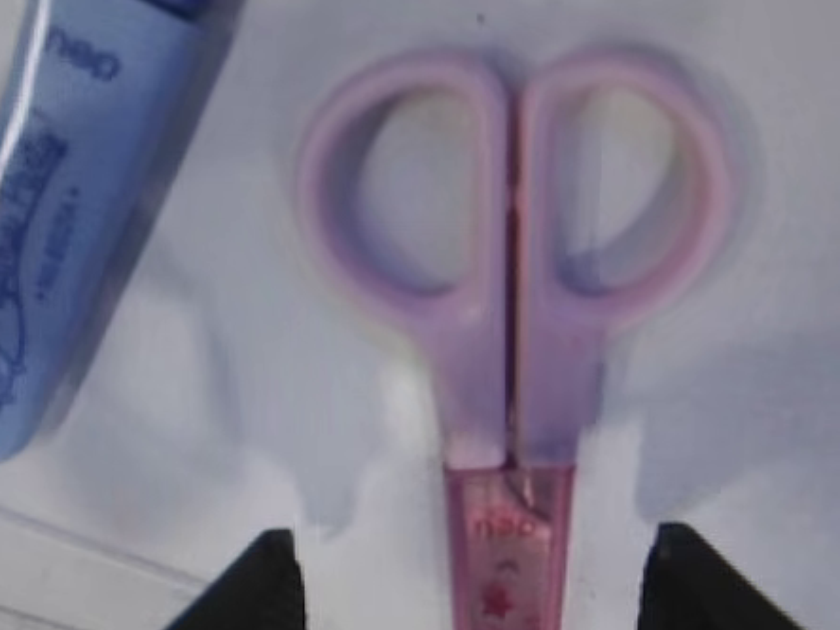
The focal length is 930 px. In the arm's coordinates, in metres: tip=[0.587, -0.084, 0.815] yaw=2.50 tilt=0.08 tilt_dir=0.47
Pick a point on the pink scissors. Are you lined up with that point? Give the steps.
Pink scissors: at (513, 413)
Spot straight below the gripper: (471, 503)
Offset right in the picture ~ 0.005 m
Offset up in the picture ~ 0.013 m
Picture right, in the arm's axes = (cos(yaw), sin(yaw)) = (cos(2.50), sin(2.50)) = (-0.801, 0.598)
Picture up, in the arm's axes = (-sin(yaw), cos(yaw)) = (-0.598, -0.801)
Move = offset right * picture right + offset up * picture up = 0.005 * (-0.801, 0.598) + 0.013 * (-0.598, -0.801) = (-0.012, -0.007) m
New position = tip + move = (0.587, -0.084) + (-0.012, -0.007) = (0.575, -0.091) m
Length of the move = sqrt((-0.012)**2 + (-0.007)**2) = 0.014 m
Lined up (within 0.02 m)? 0.014 < 0.02, so yes
